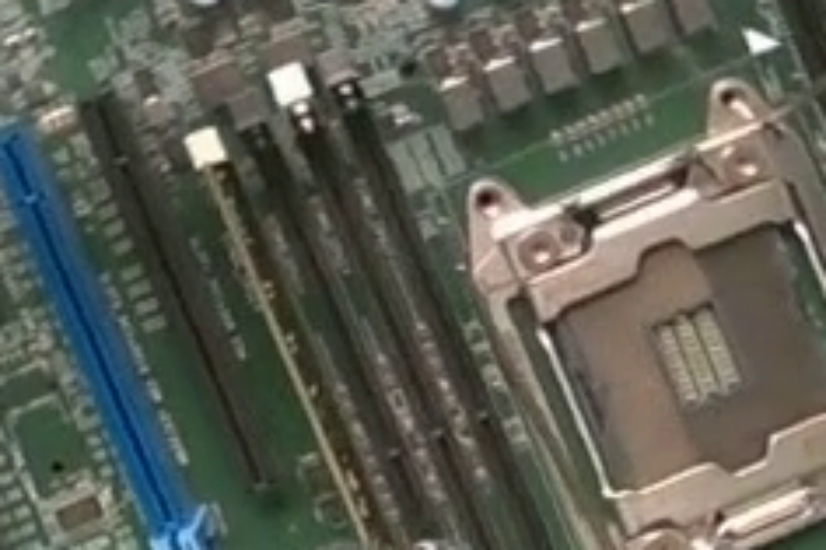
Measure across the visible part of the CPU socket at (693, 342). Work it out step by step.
Physical span ≈ 8.4 cm
Edge pixels: (624, 174), (774, 536)
Apparent span = √((774 - 624)² + (536 - 174)²) = 392 px
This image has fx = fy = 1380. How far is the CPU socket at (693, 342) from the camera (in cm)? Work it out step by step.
Distance = focal length × physical span / apparent span = 1380 × 8.4 / 392 = 29.6 cm
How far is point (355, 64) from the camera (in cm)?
29.4
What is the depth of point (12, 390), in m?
0.297
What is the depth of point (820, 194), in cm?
29.3
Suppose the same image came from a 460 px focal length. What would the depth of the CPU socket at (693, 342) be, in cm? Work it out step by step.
Distance = focal length × physical span / apparent span = 460 × 8.4 / 392 = 9.9 cm
